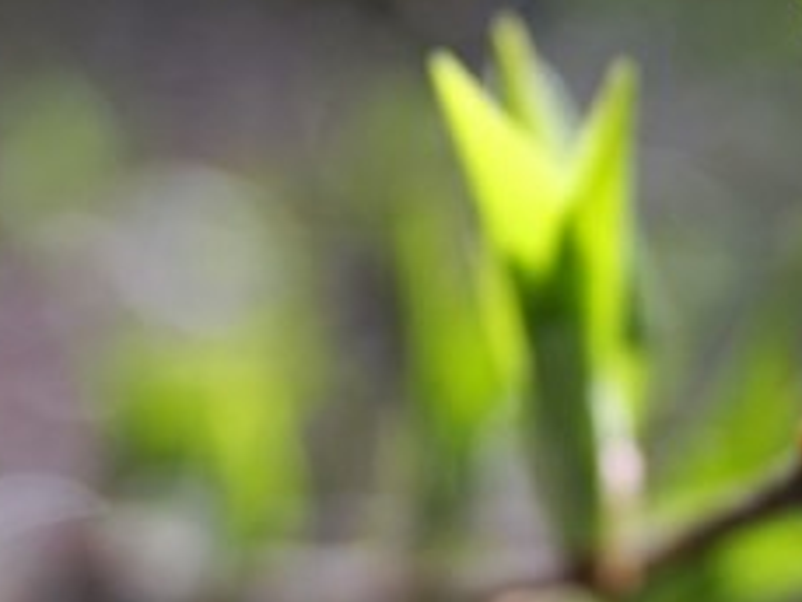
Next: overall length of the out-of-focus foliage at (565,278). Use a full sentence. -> The true length of the out-of-focus foliage at (565,278), not its pixel size, is 3.2 centimeters.
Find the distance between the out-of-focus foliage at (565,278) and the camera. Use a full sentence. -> The out-of-focus foliage at (565,278) lies at roughly 17.7 centimeters from the camera.
